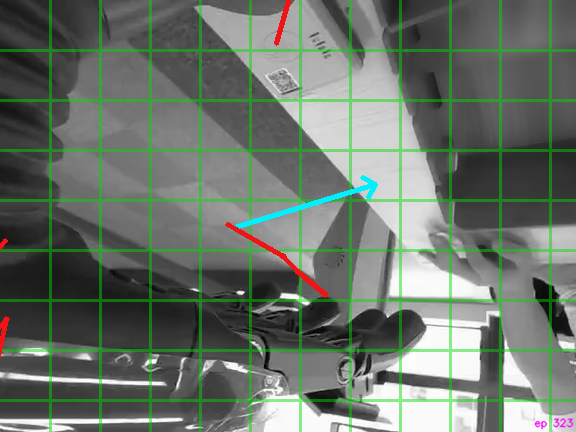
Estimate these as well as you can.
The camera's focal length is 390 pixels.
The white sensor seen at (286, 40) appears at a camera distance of 0.3 metres.
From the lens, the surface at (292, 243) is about 2.8 metres away.
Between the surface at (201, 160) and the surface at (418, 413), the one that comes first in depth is the surface at (201, 160).
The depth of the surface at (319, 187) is 2.0 metres.
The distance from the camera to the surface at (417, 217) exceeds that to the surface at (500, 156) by 0.3 metres.
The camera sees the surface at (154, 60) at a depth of 1.5 metres.
